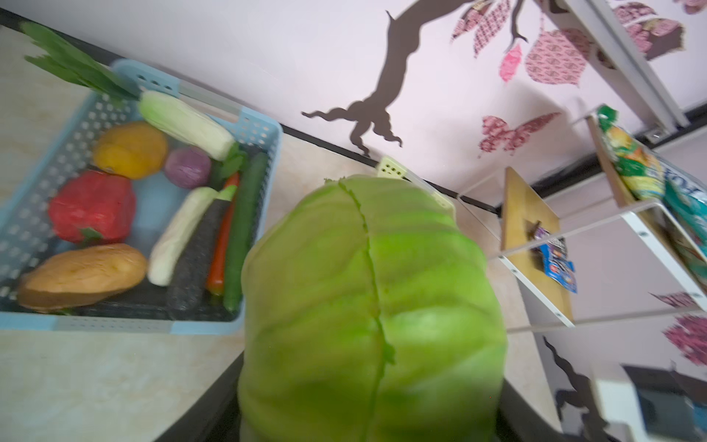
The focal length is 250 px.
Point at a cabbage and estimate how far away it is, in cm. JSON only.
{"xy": [375, 306], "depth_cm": 5.5}
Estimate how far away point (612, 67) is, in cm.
46.1
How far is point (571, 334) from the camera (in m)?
0.653
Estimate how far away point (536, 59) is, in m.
0.451
